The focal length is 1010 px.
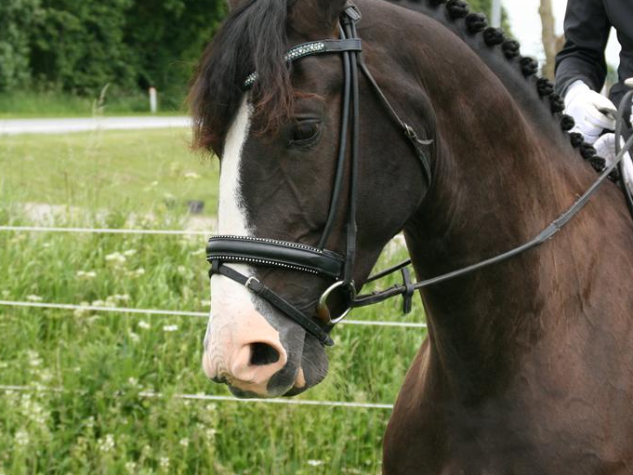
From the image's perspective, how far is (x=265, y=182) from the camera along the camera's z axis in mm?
2144

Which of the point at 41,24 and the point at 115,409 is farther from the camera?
the point at 41,24

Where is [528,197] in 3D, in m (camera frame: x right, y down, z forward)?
(0.55, -0.10, 2.61)

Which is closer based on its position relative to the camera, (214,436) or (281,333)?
(281,333)

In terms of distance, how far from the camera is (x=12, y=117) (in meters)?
27.6

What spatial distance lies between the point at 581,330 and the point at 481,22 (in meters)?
0.84

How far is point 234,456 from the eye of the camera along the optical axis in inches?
222

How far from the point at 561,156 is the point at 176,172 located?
4896 mm

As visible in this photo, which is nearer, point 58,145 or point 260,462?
point 260,462

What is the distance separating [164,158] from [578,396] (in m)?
8.30

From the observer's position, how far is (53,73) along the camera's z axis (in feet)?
126

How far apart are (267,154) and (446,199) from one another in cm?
55

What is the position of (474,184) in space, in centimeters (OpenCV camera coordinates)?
(40, -13, 253)

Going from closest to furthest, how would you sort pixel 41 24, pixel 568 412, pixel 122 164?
1. pixel 568 412
2. pixel 122 164
3. pixel 41 24

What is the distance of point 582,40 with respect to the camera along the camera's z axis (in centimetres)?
330

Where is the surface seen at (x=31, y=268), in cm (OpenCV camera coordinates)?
(-203, 22, 714)

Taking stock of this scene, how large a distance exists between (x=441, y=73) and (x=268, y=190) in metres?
0.59

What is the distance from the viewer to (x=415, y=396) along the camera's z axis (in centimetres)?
290

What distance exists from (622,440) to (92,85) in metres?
39.3

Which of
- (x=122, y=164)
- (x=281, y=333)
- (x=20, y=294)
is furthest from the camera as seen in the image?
(x=122, y=164)

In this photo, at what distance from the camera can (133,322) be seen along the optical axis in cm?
657

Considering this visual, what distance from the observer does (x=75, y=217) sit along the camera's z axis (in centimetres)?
787

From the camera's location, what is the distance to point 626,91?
3005 millimetres
